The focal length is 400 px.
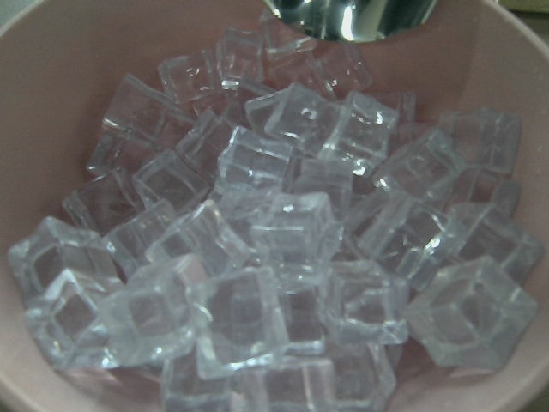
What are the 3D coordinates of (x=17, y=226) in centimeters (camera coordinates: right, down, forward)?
(-10.3, 0.7, 16.0)

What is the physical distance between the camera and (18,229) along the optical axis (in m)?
0.160

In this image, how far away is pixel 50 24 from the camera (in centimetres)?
16.3

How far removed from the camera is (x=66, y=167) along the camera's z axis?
0.601 feet

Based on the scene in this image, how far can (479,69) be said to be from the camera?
0.543ft

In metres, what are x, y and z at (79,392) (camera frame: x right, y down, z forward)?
(-0.059, 0.056, 0.121)

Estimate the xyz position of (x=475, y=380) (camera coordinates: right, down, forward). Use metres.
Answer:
(0.062, 0.053, 0.122)

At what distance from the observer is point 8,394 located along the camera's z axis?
4.27 inches

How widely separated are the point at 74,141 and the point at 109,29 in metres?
0.052

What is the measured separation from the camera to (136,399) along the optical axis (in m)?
0.126

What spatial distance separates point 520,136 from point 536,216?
32 millimetres

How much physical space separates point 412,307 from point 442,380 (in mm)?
25

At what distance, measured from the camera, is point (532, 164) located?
0.152 m

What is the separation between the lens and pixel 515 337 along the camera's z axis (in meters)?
0.119

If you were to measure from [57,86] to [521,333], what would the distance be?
20.0 centimetres

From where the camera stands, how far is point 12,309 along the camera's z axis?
0.427ft
